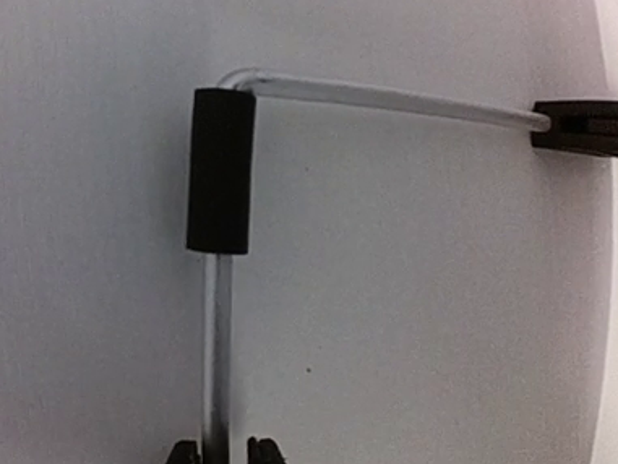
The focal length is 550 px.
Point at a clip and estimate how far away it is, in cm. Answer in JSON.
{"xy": [612, 128], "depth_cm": 11.7}
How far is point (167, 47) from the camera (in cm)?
10.2
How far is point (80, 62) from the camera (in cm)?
9.5
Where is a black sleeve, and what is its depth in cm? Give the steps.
Location: (221, 169)
Endpoints: (215, 254), (225, 90)
Size in the image = √((225 − 215)² + (254 − 90)²) = 164 px
Physical size ≈ 2.7 cm
Distance from the camera = focal length × physical size ÷ size in the image = 550 × 2.7 ÷ 164 = 9.1 cm
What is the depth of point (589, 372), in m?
0.150
